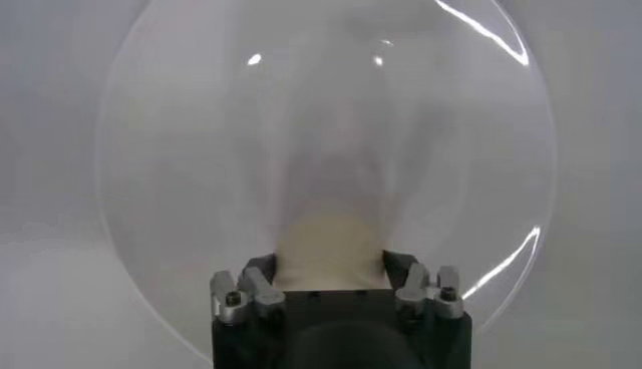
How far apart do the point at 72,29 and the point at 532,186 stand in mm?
361

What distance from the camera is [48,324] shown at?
23.5 centimetres

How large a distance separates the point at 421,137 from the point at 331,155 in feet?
0.228

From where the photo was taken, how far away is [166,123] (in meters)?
0.232

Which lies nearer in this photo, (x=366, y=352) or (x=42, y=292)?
(x=366, y=352)

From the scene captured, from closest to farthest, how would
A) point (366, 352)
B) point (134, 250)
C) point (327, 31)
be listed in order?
point (366, 352) → point (134, 250) → point (327, 31)

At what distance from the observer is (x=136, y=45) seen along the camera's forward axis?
221 mm

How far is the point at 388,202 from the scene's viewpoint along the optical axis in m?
0.247

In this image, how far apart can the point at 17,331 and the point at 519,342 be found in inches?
14.49

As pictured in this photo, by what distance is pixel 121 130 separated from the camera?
0.729ft

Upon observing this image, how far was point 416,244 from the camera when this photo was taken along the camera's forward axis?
247 millimetres

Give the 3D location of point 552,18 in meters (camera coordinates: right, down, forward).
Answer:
(0.183, -0.138, 0.262)

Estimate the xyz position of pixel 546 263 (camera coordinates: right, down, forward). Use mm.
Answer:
(172, 56, 252)

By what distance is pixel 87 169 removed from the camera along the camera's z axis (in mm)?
241

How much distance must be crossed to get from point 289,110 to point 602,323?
0.958 ft

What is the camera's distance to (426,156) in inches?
9.80

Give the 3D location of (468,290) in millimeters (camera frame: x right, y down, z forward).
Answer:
(107, 73, 241)

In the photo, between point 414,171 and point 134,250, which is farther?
point 414,171

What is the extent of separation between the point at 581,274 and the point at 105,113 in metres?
0.366

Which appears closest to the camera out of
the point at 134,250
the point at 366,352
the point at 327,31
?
the point at 366,352

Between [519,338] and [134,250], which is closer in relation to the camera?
[134,250]

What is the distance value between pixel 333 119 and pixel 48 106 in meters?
0.211

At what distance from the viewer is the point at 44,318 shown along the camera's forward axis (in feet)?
0.773
